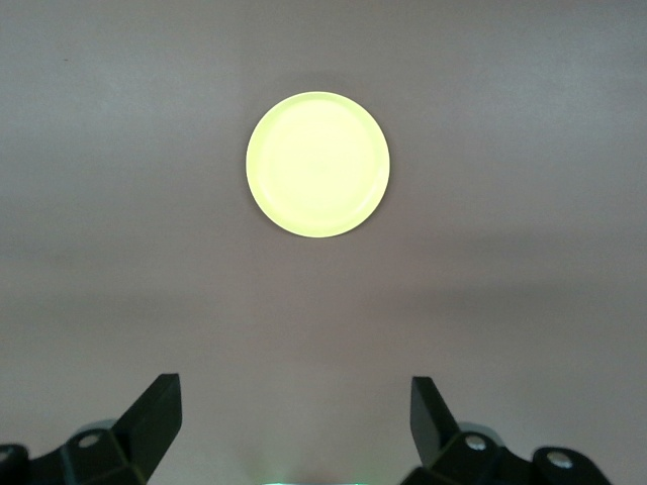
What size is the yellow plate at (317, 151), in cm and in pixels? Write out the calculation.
True size ≈ 18.6 cm
Opposite edges: (317, 92), (317, 236)
Size in pixels = 236 - 92 = 144 px
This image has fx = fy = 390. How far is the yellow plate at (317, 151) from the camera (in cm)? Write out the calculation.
Distance from the camera = focal length × true size / size in pixels = 390 × 18.6 / 144 = 50.4 cm
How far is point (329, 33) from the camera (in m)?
0.486
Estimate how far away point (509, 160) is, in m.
0.517
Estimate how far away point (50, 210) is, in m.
0.538
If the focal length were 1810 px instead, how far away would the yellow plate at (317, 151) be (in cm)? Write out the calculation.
Distance from the camera = focal length × true size / size in pixels = 1810 × 18.6 / 144 = 233.8 cm
